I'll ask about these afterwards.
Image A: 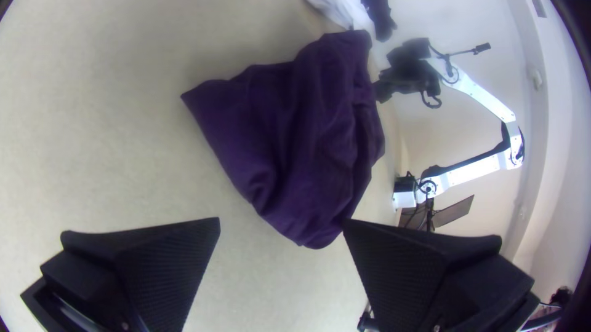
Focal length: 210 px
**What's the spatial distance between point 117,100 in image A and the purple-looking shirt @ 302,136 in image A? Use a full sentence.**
The estimated distance from the purple-looking shirt @ 302,136 in image A to point 117,100 in image A is 13.5 centimeters.

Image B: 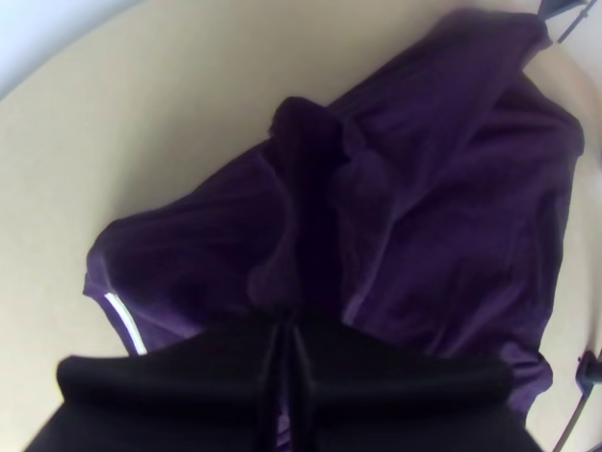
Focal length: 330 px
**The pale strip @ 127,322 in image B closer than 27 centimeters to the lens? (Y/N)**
Y.

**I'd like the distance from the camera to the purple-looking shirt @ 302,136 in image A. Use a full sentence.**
The purple-looking shirt @ 302,136 in image A is at a depth of 14.5 centimeters.

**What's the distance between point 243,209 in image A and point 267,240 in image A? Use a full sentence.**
A straight line from point 243,209 in image A to point 267,240 in image A would be 4.0 centimeters long.

